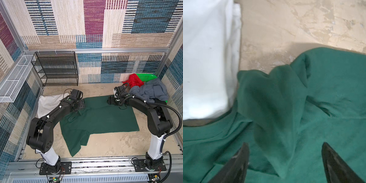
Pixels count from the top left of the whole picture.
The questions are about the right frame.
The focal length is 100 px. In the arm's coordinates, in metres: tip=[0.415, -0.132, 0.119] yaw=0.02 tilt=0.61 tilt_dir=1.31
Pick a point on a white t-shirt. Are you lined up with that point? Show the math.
White t-shirt: pixel (184, 60)
Spot straight below the gripper: (274, 124)
Offset right in the image ≈ -0.126 m
Offset up in the image ≈ 0.092 m
Image right, in the arm's axes = (cos(yaw), sin(yaw)) = (cos(0.02), sin(0.02)) = (1.000, 0.020)
Image up, in the arm's axes = (-sin(yaw), cos(yaw)) = (-0.020, 1.000)
Move = offset right × image right + offset up × image up = -0.126 × (1.000, 0.020) + 0.092 × (-0.020, 1.000) = (-0.128, 0.089) m
Target = tip + move = (0.415, -0.132) + (-0.128, 0.089) = (0.287, -0.043) m
Length of the move = √((-0.128)² + 0.089²) = 0.156 m
Lined up (within 0.02 m)? 0.156 ≥ 0.02, so no
